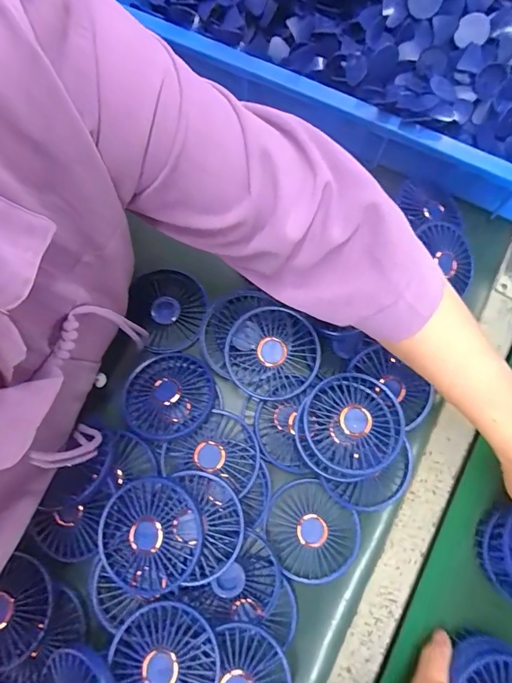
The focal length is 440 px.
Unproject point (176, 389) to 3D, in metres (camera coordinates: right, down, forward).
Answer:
(-0.075, 0.045, 0.410)

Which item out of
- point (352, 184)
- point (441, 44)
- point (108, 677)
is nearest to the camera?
point (352, 184)

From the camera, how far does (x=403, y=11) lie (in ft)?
1.351

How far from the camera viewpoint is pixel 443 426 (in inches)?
16.69

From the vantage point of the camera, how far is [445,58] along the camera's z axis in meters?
0.424

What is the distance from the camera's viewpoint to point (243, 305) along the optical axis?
44.6 cm

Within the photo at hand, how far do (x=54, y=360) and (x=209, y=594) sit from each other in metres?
0.240

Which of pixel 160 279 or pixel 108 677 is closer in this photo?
pixel 108 677

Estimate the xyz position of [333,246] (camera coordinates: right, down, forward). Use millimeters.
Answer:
(52, -63, 289)

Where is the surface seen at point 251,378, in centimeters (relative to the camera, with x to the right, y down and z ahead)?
(-0.4, 3.6, 42.1)

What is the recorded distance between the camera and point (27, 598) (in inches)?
14.39

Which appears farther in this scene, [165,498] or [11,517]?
[165,498]

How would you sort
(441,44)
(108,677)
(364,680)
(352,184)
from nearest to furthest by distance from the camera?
(352,184)
(108,677)
(364,680)
(441,44)

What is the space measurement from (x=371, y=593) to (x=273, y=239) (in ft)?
1.067

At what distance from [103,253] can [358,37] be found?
348mm

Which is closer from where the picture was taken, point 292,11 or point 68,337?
point 68,337

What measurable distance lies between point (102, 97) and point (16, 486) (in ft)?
0.831

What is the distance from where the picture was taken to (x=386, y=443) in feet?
1.245

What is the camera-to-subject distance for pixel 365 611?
0.385m

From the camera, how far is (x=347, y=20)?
0.425 metres

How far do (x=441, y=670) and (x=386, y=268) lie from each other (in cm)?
31.8

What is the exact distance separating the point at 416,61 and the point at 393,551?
468 millimetres

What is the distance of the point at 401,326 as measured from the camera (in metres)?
0.308
